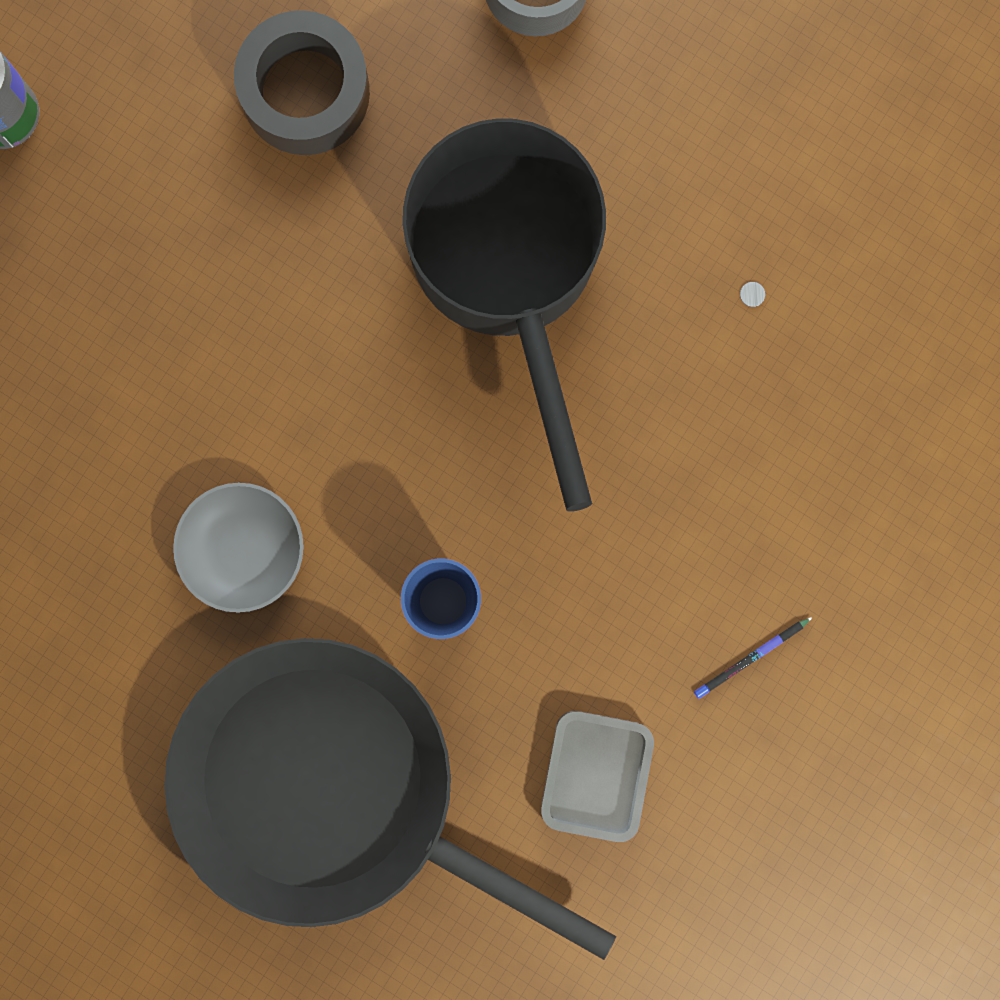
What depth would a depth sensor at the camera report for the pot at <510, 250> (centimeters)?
156 cm.
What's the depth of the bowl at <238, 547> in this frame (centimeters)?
153 cm.
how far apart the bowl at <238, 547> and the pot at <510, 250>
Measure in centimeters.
35 cm.
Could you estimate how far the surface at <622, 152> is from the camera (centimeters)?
157 cm.
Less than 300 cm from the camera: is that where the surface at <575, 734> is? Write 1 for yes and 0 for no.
1
